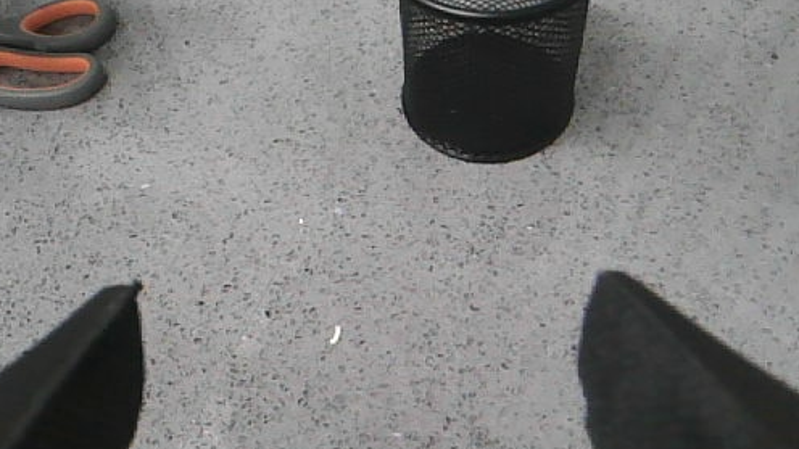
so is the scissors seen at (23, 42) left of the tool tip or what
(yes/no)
yes
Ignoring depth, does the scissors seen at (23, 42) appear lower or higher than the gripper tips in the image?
higher
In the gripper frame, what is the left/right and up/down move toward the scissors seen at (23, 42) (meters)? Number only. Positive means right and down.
-0.180, 0.039
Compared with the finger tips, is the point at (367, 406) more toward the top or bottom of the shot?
bottom
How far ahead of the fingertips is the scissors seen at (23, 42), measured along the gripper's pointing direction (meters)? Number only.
0.316
